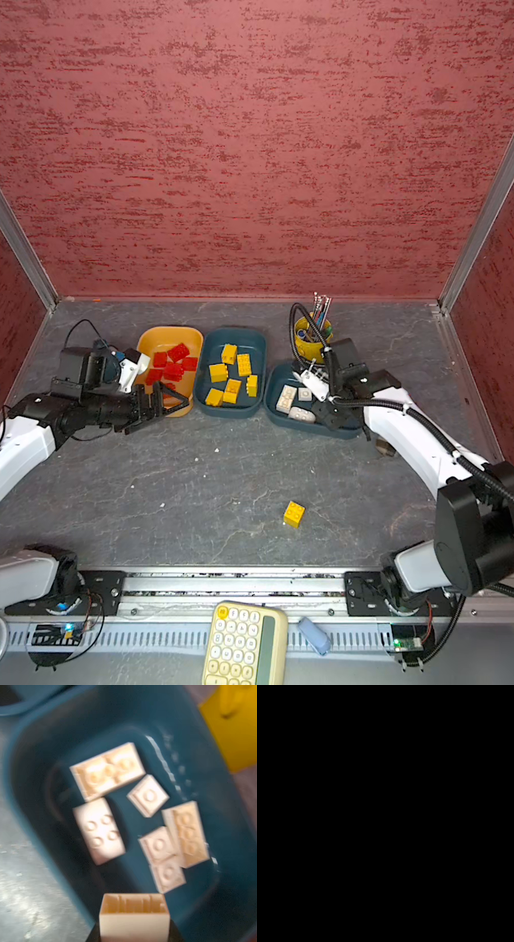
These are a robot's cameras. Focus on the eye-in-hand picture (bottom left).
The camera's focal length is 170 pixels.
the cream bricks at pixel (x=99, y=831) left/right of gripper: left
fingertips → the cream brick at pixel (x=134, y=924) (inches): 0.9
the cream bricks at pixel (x=99, y=831) depth along approach from the jaw tips (inches): 3.7
Vertical end effector aim correction toward the cream bricks at pixel (x=99, y=831) (wrist cam): up
